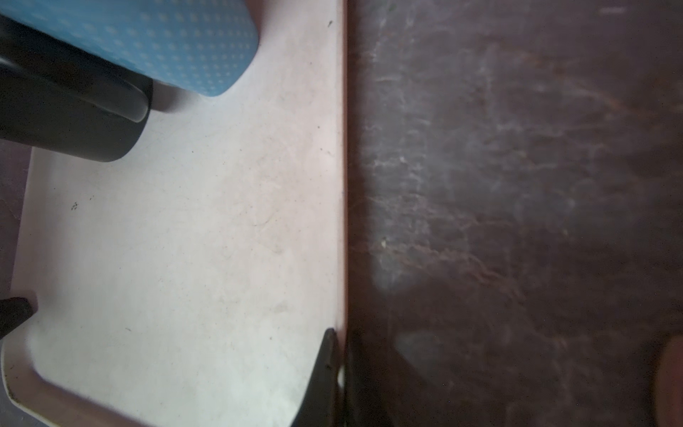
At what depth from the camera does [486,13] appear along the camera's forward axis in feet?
0.31

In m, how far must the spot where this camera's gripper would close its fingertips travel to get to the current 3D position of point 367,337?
0.01

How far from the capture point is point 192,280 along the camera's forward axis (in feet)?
0.41

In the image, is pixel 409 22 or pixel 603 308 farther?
pixel 409 22

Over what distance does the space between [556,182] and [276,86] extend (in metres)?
0.12

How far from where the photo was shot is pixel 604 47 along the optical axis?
8.0 centimetres

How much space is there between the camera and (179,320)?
4.97 inches

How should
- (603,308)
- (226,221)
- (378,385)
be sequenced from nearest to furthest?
(603,308) → (378,385) → (226,221)

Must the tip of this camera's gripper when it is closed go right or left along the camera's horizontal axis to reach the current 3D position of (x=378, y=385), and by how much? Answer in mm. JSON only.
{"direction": "right", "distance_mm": 17}

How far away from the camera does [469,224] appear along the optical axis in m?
0.09

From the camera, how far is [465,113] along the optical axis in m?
0.09

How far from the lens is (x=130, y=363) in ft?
0.45

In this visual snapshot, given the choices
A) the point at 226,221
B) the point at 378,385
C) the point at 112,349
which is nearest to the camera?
the point at 378,385

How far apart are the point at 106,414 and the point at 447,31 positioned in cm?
25.9

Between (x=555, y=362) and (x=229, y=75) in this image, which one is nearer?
(x=555, y=362)

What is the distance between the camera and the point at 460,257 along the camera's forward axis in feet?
0.29

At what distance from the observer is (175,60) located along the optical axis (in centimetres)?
10.5

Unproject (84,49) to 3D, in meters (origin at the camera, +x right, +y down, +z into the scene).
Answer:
(-0.102, -0.060, 0.096)

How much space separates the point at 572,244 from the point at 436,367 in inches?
2.36

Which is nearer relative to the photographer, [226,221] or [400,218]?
[400,218]

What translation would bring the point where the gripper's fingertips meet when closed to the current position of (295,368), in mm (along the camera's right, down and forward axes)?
(-17, 14, 7)

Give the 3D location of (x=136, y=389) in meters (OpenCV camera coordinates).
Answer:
(-0.111, 0.095, 0.132)

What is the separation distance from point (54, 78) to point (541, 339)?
21.2cm

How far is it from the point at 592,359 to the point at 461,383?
3.9 cm

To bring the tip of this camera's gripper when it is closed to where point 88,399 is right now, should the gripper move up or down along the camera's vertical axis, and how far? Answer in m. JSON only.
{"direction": "down", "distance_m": 0.060}

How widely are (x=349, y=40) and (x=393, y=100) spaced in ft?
0.12

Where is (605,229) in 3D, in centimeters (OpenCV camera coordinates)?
(8.4, 0.7, 7.5)
